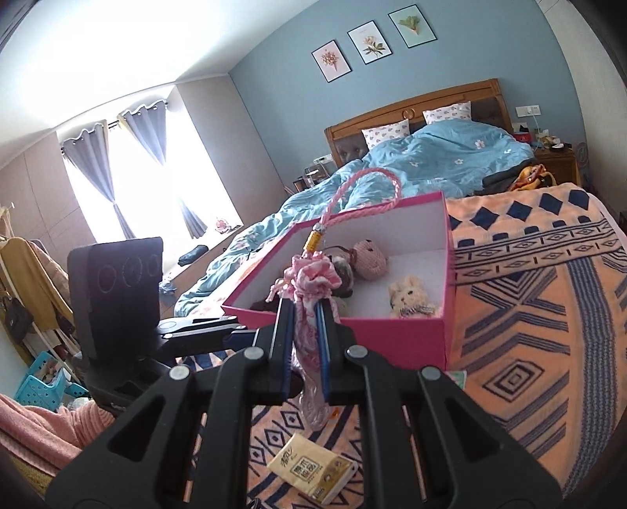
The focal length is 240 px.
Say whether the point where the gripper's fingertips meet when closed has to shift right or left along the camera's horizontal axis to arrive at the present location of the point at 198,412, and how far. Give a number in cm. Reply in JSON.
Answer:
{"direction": "left", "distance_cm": 3.6}

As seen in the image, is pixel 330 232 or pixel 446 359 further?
pixel 330 232

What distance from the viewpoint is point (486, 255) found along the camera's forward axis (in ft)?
0.966

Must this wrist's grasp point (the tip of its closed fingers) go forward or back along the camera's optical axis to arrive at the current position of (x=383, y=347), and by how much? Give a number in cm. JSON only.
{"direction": "forward", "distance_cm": 6.7}

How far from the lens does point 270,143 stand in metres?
2.869

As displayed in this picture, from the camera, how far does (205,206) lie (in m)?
2.601

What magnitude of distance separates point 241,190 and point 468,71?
263.1 centimetres

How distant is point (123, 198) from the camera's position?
191.7cm

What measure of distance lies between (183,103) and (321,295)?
2.907 m

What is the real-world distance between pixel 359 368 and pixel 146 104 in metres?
3.226

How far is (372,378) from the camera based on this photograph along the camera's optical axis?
0.211 feet

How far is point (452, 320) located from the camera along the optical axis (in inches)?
8.23

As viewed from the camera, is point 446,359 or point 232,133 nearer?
point 446,359

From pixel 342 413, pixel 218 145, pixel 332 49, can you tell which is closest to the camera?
pixel 342 413

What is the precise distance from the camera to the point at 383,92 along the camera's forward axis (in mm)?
1781

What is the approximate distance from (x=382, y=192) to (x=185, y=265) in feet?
6.643

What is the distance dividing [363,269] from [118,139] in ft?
9.289

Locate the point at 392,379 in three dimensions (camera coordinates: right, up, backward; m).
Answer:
(0.028, -0.042, -0.063)

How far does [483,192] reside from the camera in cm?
61.1

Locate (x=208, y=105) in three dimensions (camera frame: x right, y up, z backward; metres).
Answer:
(-1.128, 1.663, -2.345)

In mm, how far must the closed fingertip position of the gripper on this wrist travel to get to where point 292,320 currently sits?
28

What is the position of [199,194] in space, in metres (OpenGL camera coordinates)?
(-1.200, 0.591, -2.553)

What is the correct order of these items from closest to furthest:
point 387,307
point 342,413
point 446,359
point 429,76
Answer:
point 446,359, point 342,413, point 387,307, point 429,76

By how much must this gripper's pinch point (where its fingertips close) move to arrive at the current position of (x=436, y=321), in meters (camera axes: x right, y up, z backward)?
(0.097, -0.020, -0.022)

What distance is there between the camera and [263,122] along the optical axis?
274.1 centimetres

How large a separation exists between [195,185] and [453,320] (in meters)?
2.806

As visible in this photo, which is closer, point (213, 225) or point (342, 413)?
point (342, 413)
